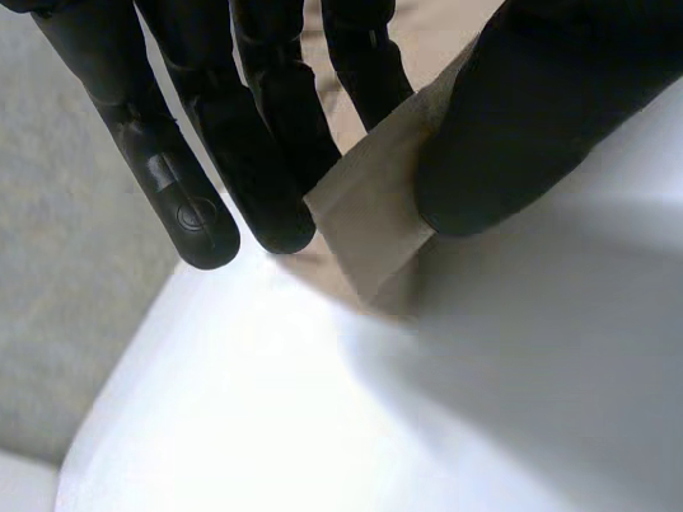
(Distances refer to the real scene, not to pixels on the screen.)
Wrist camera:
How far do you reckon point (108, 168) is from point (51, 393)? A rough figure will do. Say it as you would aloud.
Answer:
two hundred ninety-one millimetres
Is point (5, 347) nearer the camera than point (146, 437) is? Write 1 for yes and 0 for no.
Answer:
0
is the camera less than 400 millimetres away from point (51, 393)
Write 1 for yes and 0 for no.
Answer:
0
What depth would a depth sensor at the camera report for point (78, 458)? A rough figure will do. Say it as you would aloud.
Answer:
five hundred sixty millimetres
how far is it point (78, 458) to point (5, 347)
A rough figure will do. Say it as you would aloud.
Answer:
one hundred sixty millimetres
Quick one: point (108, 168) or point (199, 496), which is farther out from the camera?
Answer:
point (108, 168)
